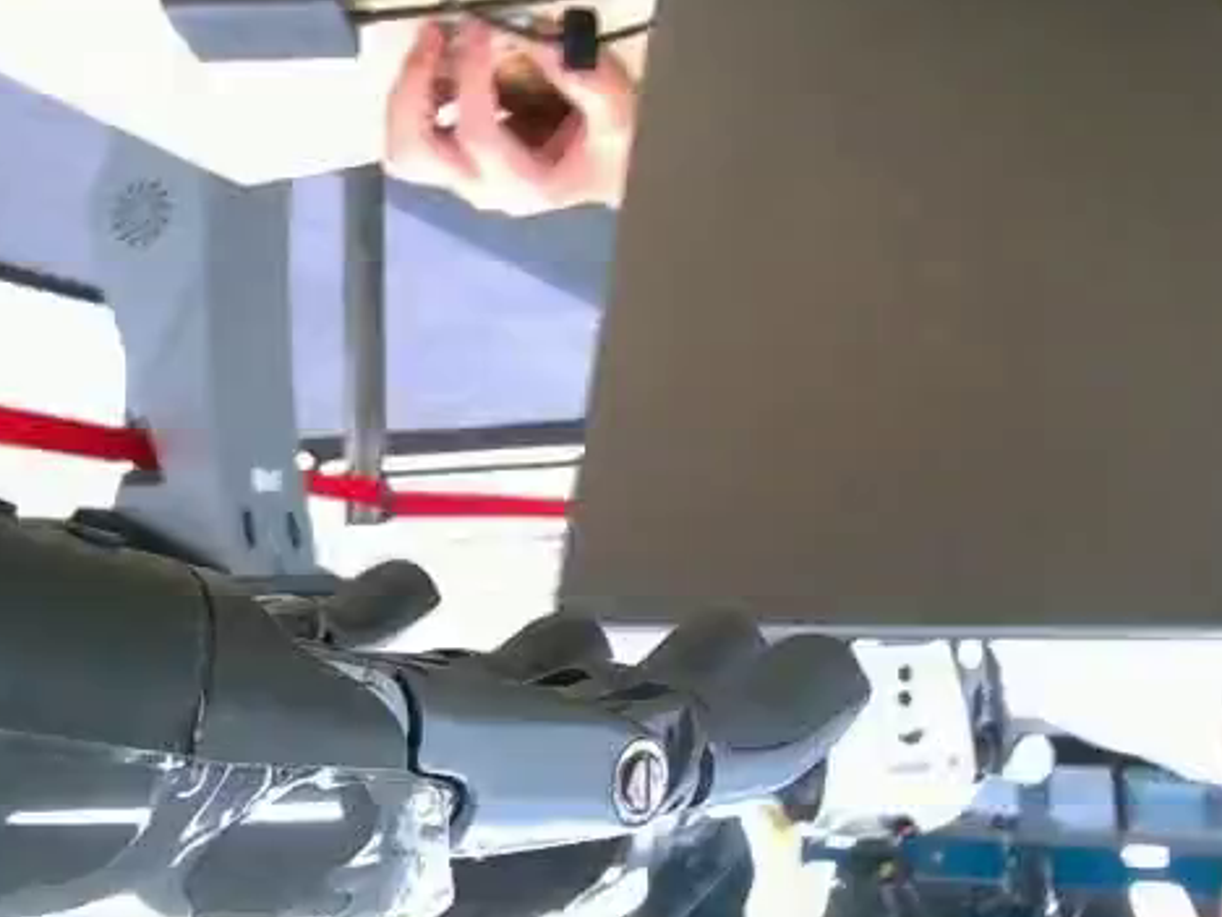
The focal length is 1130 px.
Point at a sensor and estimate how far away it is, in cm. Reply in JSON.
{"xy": [251, 9], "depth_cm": 42.0}
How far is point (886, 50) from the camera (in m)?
0.283
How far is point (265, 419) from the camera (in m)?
1.422
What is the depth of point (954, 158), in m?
0.257
